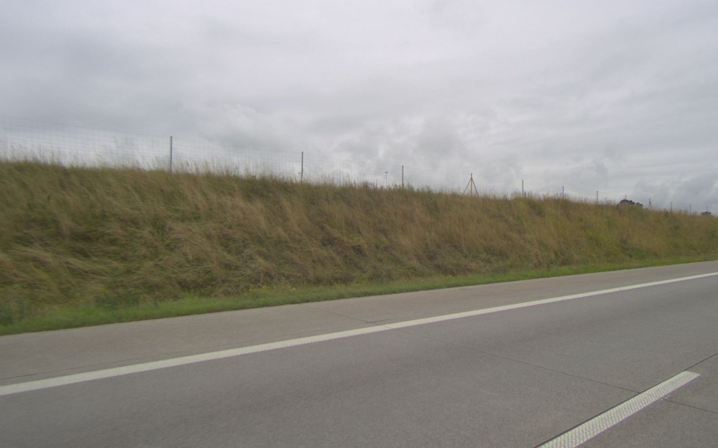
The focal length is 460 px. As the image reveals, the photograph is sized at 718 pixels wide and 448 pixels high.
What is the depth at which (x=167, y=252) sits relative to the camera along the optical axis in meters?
12.7

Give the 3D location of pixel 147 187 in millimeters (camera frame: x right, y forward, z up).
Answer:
(-6542, 14763, 1098)

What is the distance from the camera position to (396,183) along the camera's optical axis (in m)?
21.9

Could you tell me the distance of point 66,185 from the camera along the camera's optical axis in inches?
535

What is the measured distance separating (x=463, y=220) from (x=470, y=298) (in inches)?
471

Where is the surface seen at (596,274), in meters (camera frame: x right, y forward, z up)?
(8.29, 15.58, -1.68)

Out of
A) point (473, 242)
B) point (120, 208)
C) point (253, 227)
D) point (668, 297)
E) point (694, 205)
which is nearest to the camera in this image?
point (668, 297)

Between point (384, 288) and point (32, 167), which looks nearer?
point (384, 288)

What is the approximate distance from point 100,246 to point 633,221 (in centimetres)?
3313

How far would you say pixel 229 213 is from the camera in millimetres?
15105

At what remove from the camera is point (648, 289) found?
37.7 ft

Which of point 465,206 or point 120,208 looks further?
point 465,206

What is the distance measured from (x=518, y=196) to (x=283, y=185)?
15953 millimetres

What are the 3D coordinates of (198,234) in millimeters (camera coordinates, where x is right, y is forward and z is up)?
(-4531, 13370, -306)

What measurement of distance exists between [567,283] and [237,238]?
989 centimetres

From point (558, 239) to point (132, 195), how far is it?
783 inches

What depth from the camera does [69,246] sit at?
11704 mm

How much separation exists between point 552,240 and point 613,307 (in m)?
15.3

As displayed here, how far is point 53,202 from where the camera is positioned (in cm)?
1268

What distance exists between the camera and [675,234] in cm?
3454

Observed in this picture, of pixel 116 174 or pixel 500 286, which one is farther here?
pixel 116 174

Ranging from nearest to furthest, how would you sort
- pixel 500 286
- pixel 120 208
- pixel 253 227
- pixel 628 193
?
pixel 500 286 < pixel 120 208 < pixel 253 227 < pixel 628 193

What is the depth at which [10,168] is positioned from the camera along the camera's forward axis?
13400mm
